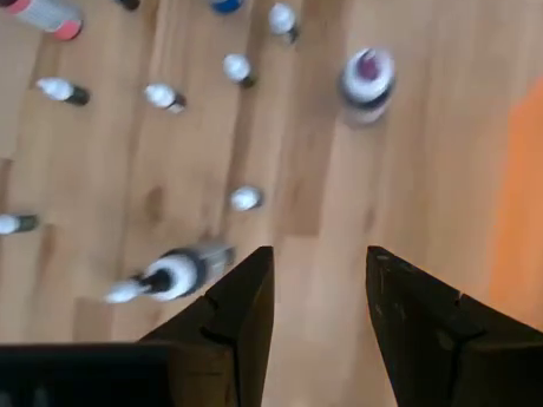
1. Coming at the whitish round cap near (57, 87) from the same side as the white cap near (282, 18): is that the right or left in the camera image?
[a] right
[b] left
a
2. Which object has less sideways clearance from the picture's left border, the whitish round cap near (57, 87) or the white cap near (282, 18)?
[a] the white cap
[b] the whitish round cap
b
